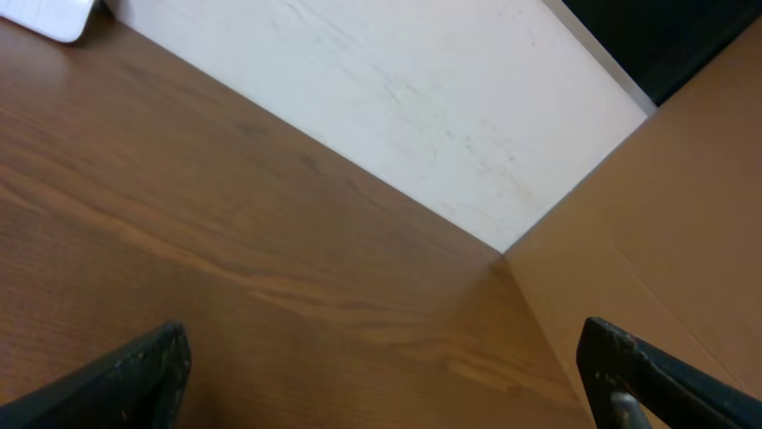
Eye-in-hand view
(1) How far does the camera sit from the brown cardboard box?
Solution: ~0.535 m.
